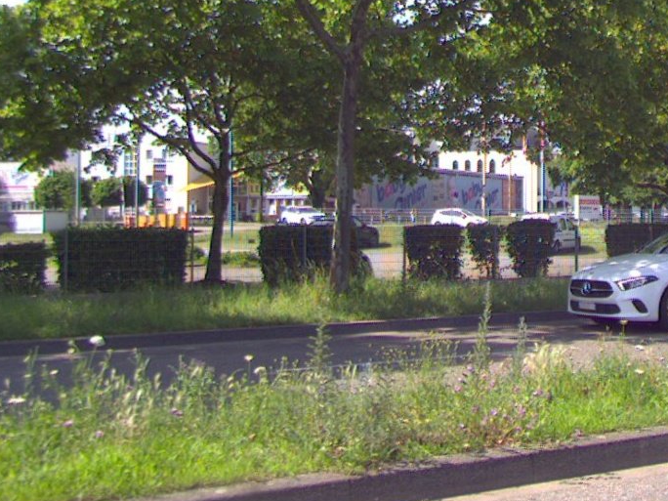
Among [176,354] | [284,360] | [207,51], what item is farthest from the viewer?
[207,51]

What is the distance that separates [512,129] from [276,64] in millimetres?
10896

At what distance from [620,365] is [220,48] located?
17.9 metres

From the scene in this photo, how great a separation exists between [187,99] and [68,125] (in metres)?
2.74

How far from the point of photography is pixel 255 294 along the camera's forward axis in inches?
584

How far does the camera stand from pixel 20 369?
32.0ft

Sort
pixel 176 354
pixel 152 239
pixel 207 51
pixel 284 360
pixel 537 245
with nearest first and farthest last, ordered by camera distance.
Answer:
pixel 284 360 < pixel 176 354 < pixel 152 239 < pixel 207 51 < pixel 537 245

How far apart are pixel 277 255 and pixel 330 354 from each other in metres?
12.9

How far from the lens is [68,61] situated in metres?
23.7

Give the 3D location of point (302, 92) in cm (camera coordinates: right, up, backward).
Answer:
(-68, 356, -2269)

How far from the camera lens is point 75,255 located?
21.2 metres

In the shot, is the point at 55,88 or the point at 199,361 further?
the point at 55,88

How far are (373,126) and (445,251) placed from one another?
7.19 metres

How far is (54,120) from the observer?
2395cm

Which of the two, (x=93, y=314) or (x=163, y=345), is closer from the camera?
(x=163, y=345)

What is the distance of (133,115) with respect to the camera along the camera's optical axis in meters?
25.4

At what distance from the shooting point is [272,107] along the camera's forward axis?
26836 mm

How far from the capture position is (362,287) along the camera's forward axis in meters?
15.3

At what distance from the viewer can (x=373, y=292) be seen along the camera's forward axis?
538 inches

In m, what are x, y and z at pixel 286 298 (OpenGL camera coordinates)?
(-0.66, -0.69, -15.06)

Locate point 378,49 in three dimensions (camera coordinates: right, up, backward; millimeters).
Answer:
(1134, 4738, -23512)

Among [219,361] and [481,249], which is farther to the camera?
[481,249]

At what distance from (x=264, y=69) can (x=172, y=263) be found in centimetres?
451
